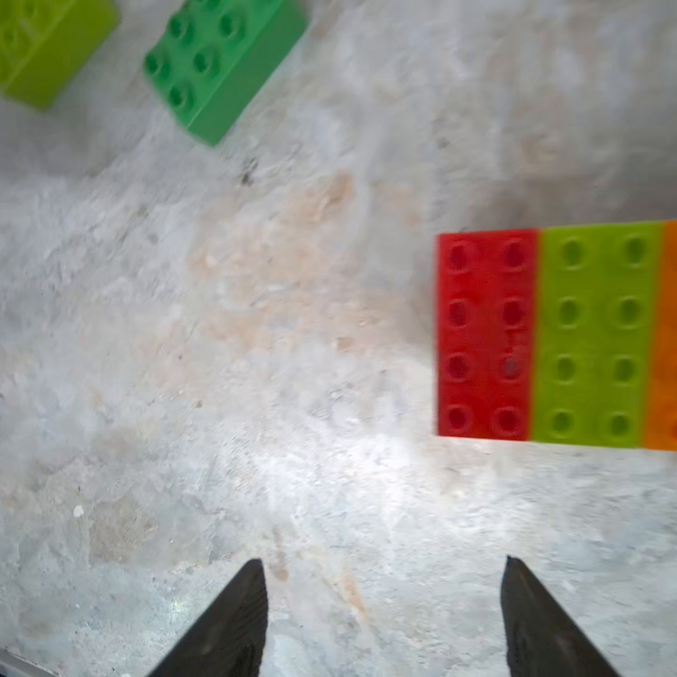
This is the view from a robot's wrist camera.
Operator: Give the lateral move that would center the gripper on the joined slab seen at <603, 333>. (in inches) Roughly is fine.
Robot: 3 in to the right
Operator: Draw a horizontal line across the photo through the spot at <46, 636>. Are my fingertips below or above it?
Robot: above
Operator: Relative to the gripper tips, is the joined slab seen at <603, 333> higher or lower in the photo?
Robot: higher
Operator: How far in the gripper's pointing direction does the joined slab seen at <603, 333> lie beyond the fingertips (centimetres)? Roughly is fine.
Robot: around 4 cm
